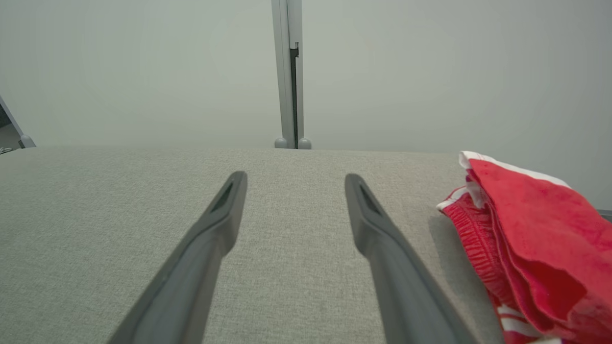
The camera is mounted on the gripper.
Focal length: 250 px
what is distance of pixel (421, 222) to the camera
Around 28.4 cm.

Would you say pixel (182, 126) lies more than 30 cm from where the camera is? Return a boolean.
True

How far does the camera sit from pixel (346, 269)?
Around 23.2 cm.

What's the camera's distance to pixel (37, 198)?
Around 32.6 cm.

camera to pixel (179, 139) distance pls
Around 78.3 cm.

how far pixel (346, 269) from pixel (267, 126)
Around 56.4 cm.

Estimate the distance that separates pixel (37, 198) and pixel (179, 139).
Around 47.9 cm.

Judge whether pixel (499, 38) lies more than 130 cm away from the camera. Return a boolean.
False

